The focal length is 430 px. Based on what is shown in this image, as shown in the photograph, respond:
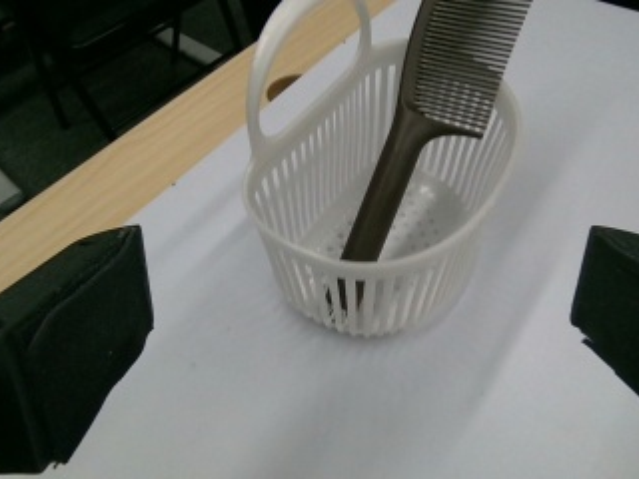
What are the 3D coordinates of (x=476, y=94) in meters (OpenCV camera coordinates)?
(0.072, -0.067, 0.197)

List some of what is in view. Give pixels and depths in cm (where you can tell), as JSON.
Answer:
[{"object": "brown comb", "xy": [428, 120], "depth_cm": 20.1}, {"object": "basket", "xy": [378, 256]}]

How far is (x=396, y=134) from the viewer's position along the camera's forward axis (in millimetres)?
204

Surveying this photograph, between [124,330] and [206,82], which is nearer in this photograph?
[124,330]

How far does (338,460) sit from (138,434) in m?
0.099

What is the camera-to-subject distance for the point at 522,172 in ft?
0.972

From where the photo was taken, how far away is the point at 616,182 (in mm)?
285

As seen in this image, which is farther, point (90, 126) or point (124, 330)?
point (90, 126)

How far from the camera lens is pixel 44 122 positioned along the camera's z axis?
4.445 ft

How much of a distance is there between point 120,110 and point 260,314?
1.323 metres

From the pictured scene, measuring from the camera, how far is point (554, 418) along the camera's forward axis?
0.205 m

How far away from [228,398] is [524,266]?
183 millimetres

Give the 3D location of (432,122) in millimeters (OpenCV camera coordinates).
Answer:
(53, -55, 201)

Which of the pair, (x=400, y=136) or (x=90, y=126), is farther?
(x=90, y=126)

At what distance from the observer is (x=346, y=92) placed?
0.732 ft

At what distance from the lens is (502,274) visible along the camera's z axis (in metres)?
0.252

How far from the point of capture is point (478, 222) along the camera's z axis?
0.162 m

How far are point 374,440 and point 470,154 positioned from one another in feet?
0.514
